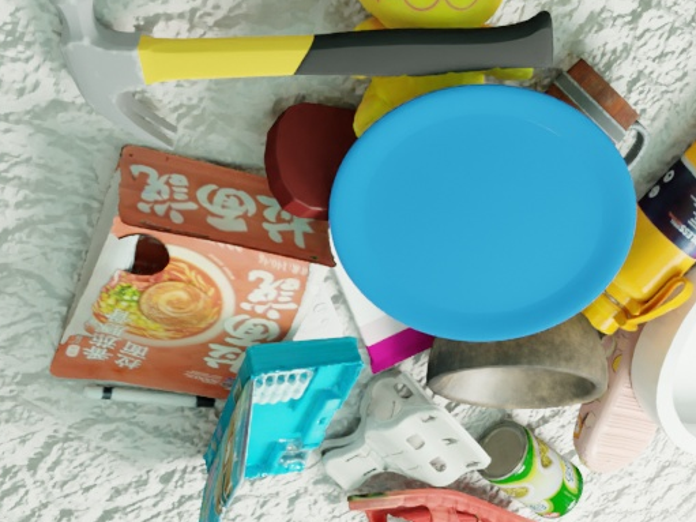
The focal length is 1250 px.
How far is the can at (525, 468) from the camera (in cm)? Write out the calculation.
Edges: (484, 434), (573, 507)
True size ≈ 11.9 cm
Size in the image = √((573 − 484)² + (507 − 434)²) = 115 px
Distance from the camera = focal length × true size ÷ size in the image = 1250 × 11.9 ÷ 115 = 129.3 cm
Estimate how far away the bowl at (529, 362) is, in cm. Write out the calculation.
Edges: (426, 384), (608, 355)
True size ≈ 16.4 cm
Size in the image = √((608 − 426)² + (384 − 355)²) = 184 px
Distance from the camera = focal length × true size ÷ size in the image = 1250 × 16.4 ÷ 184 = 111.4 cm
